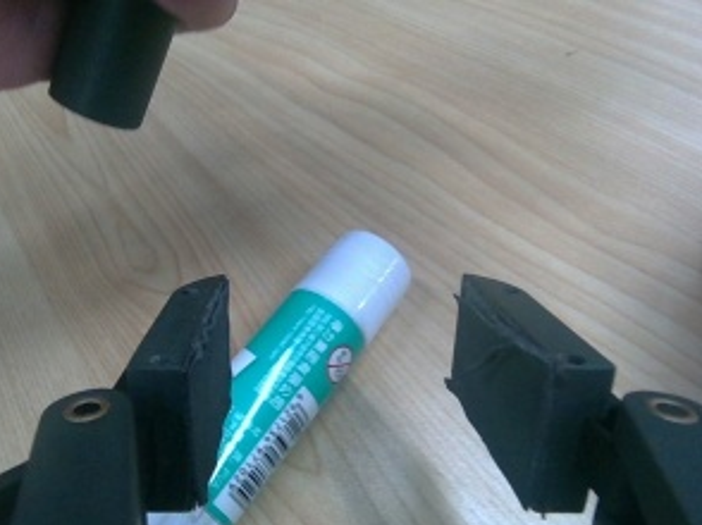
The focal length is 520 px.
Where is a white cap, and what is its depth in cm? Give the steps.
Location: (359, 275)
Edges: (328, 254), (396, 307)
Size in pixels = √((396 − 328)² + (307 − 254)²) = 86 px
True size ≈ 2.4 cm
Distance from the camera = focal length × true size ÷ size in pixels = 520 × 2.4 ÷ 86 = 14.5 cm
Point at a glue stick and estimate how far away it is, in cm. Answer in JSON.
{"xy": [292, 363], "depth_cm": 12.5}
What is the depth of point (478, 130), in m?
0.209
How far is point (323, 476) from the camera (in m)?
0.129
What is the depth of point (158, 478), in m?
0.072
